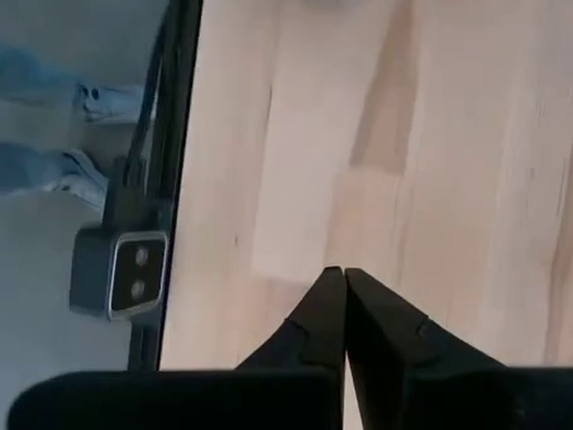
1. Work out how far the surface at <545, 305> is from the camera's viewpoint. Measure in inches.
8.2
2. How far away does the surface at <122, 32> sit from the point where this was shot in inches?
42.0
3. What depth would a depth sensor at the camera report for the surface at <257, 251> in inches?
9.8
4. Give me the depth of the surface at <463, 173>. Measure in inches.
8.6
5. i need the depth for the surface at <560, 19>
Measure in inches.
8.1
